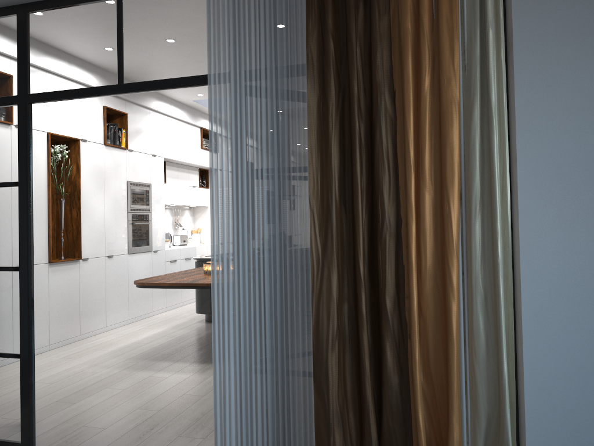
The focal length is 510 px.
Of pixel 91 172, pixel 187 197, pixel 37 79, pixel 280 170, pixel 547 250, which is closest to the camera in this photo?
pixel 547 250

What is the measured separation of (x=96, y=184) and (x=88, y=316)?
1.62m

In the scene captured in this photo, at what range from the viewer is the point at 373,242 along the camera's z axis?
2.20 meters

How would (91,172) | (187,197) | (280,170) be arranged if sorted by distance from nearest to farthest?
1. (280,170)
2. (91,172)
3. (187,197)

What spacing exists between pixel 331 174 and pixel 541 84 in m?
0.94

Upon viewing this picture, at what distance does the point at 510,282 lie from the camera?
2.07 metres

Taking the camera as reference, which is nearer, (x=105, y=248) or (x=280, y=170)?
(x=280, y=170)

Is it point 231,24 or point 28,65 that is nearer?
point 231,24

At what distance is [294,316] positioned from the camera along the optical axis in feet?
7.67

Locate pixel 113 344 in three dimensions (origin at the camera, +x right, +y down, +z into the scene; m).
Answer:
(-2.07, 1.53, 5.83)

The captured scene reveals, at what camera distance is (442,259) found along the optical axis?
211cm

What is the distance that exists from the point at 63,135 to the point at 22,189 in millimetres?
3041

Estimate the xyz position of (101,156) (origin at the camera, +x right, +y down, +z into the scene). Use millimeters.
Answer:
(-2496, -675, 6556)

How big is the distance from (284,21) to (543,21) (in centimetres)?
111

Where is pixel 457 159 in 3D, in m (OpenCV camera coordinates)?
(0.66, -0.20, 2.09)

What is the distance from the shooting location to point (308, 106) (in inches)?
86.8

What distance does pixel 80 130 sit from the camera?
20.3 feet

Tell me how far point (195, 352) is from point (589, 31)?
4.57 metres

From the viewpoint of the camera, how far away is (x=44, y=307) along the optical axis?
5561 millimetres

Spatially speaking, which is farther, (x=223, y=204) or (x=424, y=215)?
(x=223, y=204)

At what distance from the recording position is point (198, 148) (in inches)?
360

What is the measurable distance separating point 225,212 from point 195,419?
1836 millimetres

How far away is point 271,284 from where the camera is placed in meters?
2.40
